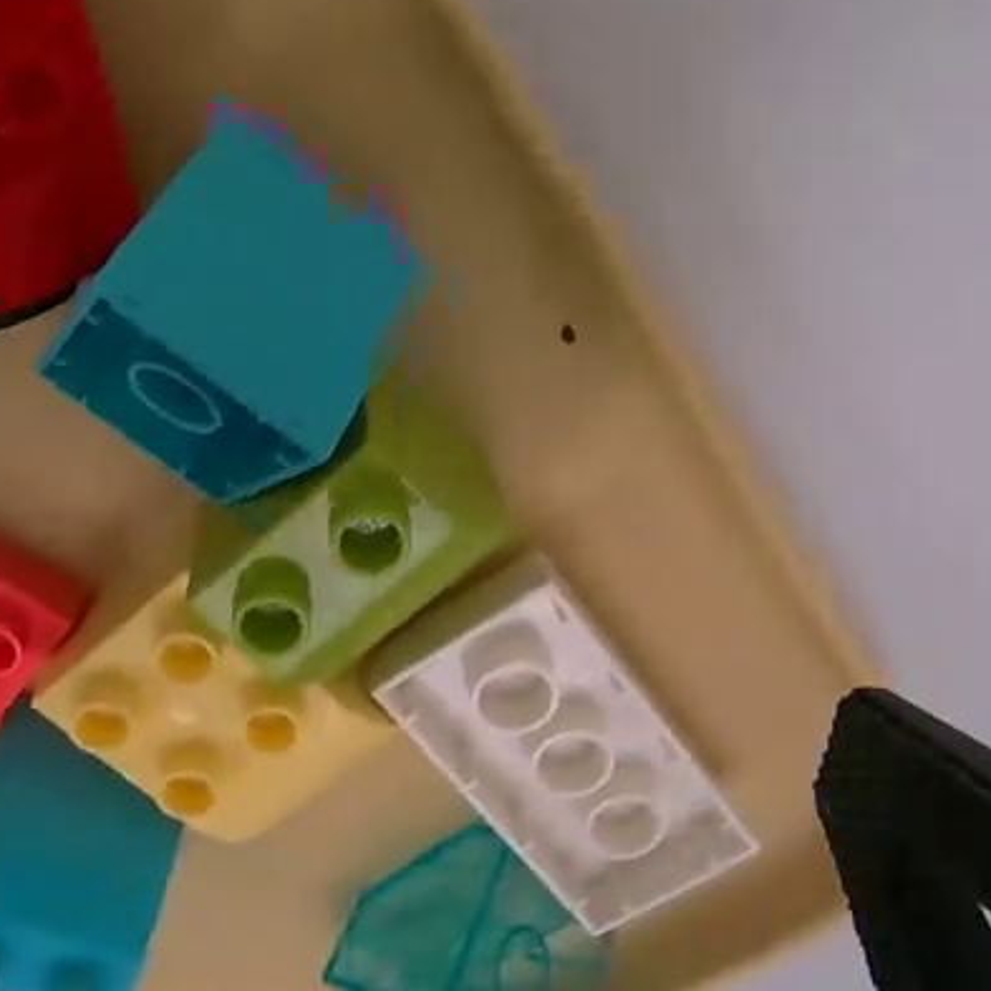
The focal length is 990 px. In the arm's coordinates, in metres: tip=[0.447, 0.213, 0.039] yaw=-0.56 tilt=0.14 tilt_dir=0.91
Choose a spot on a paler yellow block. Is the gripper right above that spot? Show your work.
Paler yellow block: pixel (230, 750)
Spot straight below the gripper: (350, 611)
Error right in the picture ≈ -0.017 m
Error up in the picture ≈ -0.028 m
Picture right, in the arm's axes = (cos(yaw), sin(yaw)) = (cos(-0.56), sin(-0.56)) = (0.847, -0.531)
Picture up, in the arm's axes = (-sin(yaw), cos(yaw)) = (0.531, 0.847)
Move = error right * picture right + error up * picture up = -0.017 * (0.847, -0.531) + (-0.028) * (0.531, 0.847) = (-0.029, -0.015) m
Goal = tip + move = (0.447, 0.213) + (-0.029, -0.015) = (0.418, 0.198) m
Distance to move = sqrt((-0.029)^2 + (-0.015)^2) = 0.033 m
Lined up (within 0.02 m)? 0.033 >= 0.02, so no
